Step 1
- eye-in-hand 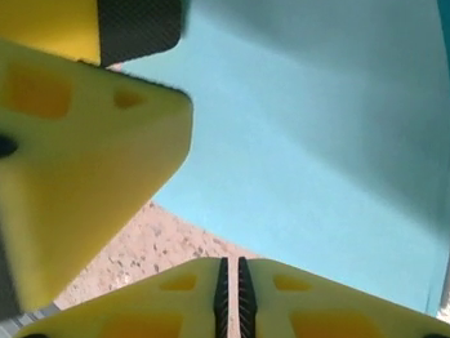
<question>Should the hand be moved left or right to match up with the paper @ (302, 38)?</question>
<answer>right</answer>
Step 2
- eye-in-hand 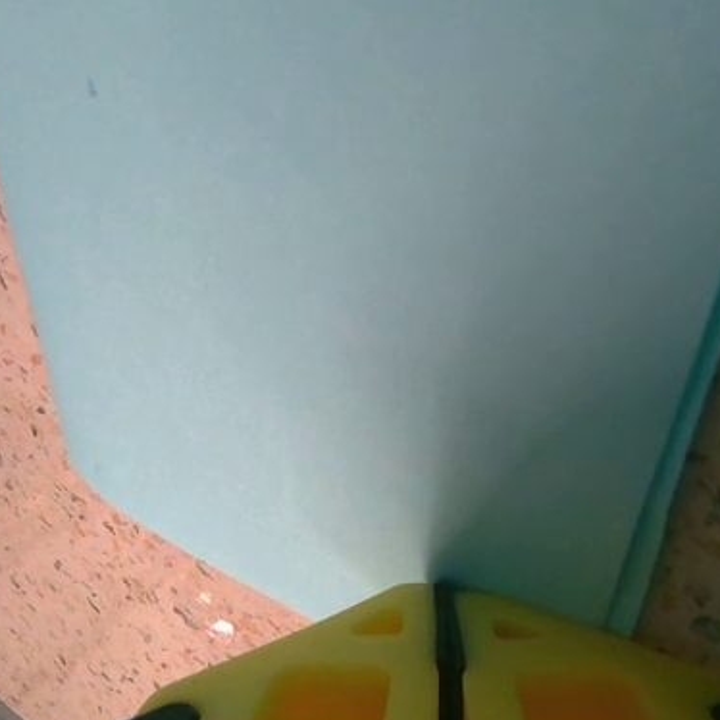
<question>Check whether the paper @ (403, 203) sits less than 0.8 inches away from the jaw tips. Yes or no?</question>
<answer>No.</answer>
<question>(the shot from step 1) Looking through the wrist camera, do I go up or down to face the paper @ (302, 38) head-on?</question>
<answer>up</answer>
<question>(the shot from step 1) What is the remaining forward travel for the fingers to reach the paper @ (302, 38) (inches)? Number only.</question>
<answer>1.2</answer>
